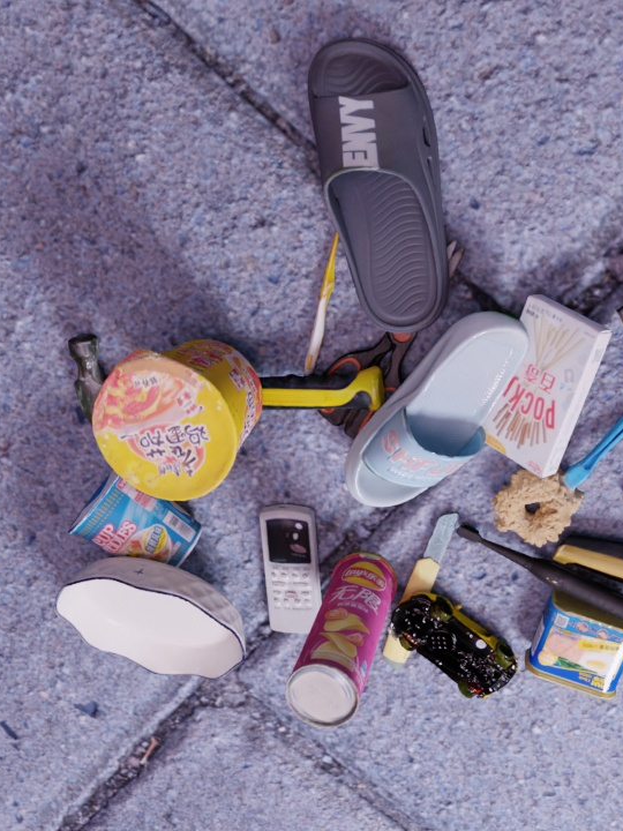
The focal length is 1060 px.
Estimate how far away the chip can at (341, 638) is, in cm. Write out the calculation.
Opposite edges: (375, 553), (311, 723)
Physical size across the view ≈ 18.0 cm
Size in the image = √((375 − 311)² + (723 − 553)²) = 182 px
Distance from the camera = focal length × physical size / size in the image = 1060 × 18.0 / 182 = 104.8 cm
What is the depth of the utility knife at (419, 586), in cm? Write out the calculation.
Opposite edges: (446, 514), (391, 663)
Physical size across the view ≈ 17.0 cm
Size in the image = √((446 − 391)² + (663 − 514)²) = 159 px
Distance from the camera = focal length × physical size / size in the image = 1060 × 17.0 / 159 = 113.3 cm
